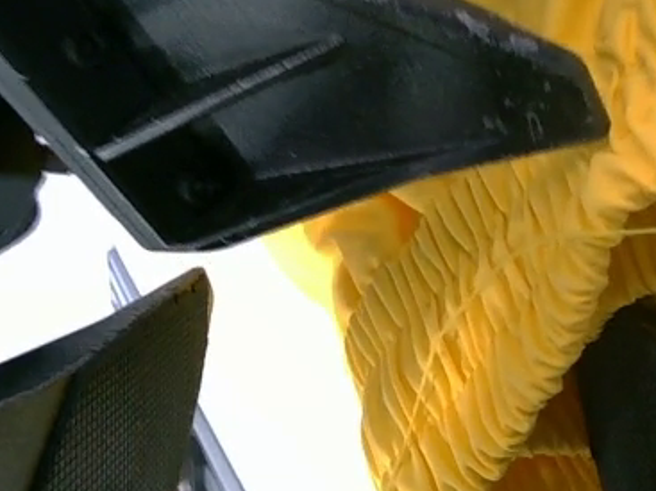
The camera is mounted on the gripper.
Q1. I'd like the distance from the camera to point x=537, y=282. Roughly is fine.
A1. 11 cm

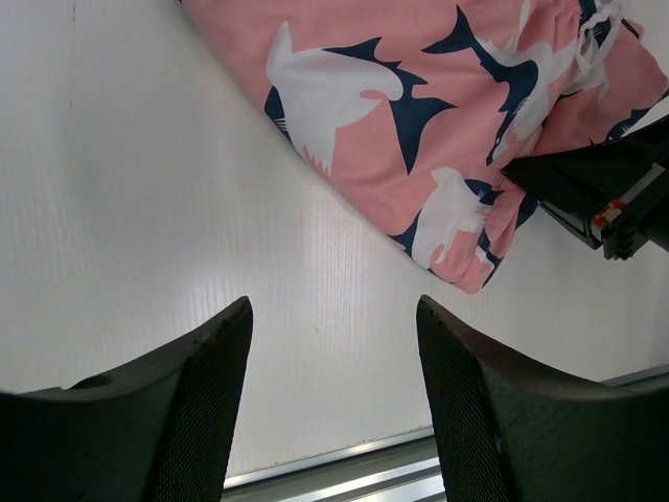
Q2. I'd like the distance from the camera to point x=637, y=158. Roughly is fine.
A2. 23 cm

